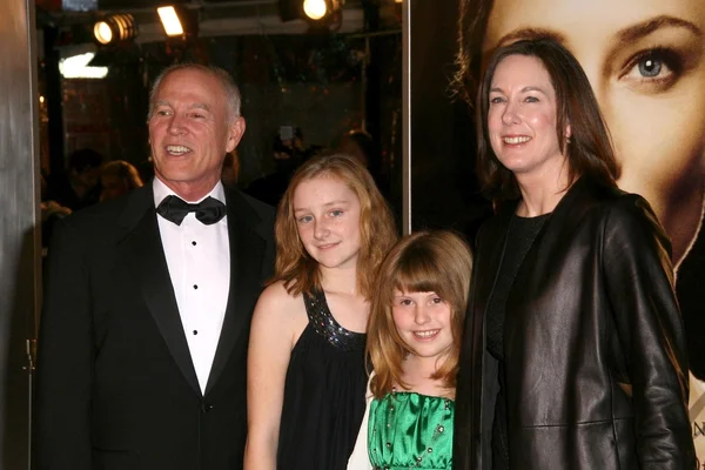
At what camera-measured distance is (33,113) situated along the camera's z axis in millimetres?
4340

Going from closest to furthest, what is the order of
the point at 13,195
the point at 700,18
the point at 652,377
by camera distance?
the point at 652,377, the point at 700,18, the point at 13,195

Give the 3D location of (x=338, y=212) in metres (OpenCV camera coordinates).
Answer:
(-0.04, -0.06, 2.83)

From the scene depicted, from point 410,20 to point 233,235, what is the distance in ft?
4.78

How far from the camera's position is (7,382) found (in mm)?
4352

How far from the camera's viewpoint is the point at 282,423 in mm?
2777

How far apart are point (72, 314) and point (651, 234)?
5.04 ft

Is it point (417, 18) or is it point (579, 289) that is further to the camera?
point (417, 18)

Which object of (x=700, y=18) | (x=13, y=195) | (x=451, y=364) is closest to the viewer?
(x=451, y=364)

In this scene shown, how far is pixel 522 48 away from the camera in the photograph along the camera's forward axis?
231cm

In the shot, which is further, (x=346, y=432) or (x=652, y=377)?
(x=346, y=432)

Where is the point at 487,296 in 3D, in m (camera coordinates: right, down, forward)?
(0.32, 0.15, 2.36)

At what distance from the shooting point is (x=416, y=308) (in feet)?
8.91

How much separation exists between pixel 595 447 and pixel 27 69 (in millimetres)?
3156

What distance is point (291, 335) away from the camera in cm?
277

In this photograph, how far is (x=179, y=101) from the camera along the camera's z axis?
2.98 meters

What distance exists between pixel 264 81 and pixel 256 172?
15.4 inches

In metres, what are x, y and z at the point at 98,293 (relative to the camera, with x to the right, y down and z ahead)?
(-0.70, 0.16, 2.75)

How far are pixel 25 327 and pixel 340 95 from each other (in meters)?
1.69

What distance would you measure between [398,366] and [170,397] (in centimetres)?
64

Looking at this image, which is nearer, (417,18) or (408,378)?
(408,378)

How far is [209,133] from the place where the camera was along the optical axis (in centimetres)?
297

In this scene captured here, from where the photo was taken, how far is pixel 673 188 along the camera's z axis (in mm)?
3734
